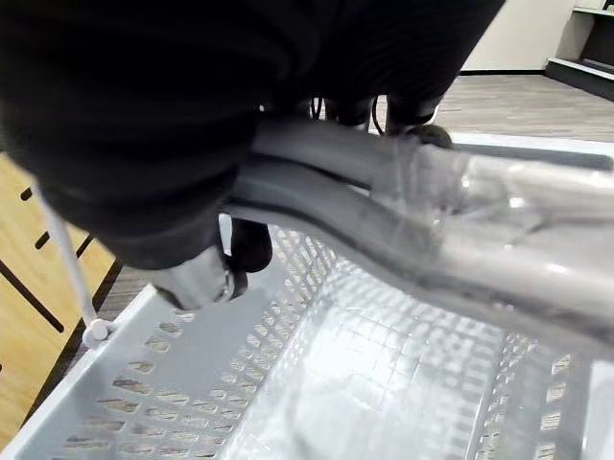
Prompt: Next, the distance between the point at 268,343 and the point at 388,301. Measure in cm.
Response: ~15.4 centimeters

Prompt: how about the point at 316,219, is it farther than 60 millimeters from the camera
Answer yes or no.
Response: Yes

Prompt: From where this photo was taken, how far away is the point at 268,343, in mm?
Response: ~306 millimeters

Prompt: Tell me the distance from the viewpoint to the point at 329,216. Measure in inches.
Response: ~2.9 inches

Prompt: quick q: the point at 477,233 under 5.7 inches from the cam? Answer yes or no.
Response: Yes

